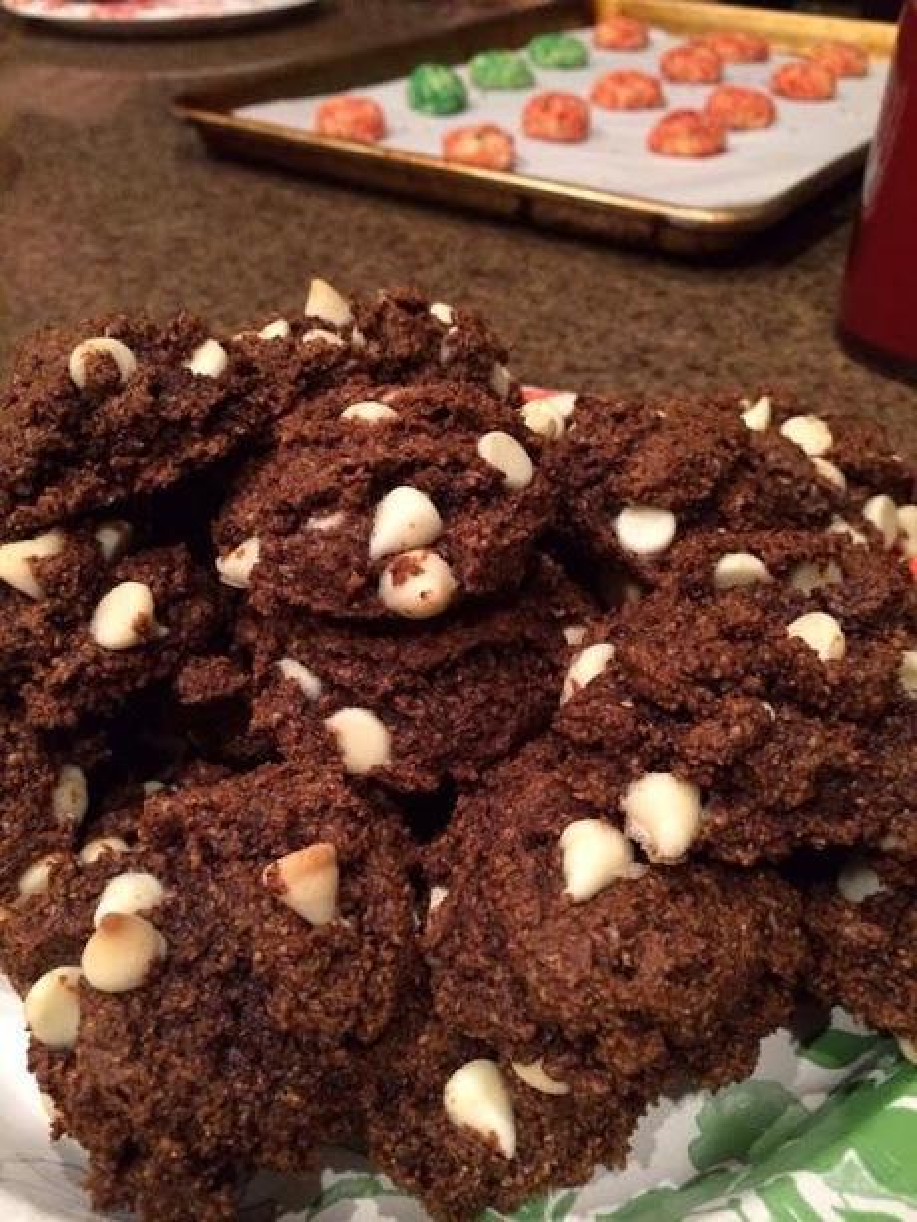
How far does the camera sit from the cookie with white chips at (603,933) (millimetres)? It's 279 millimetres away.
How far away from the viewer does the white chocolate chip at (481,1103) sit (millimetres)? Around 285 millimetres.
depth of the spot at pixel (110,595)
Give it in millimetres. Its depth is about 306 millimetres.
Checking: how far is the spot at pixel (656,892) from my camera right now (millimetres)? Maybe 282 millimetres.
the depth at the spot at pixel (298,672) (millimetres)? Around 299 millimetres.
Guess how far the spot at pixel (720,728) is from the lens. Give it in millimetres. Roughly 285 millimetres from the viewpoint.
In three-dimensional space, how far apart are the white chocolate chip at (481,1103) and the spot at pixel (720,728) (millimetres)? Straight line: 62 millimetres.
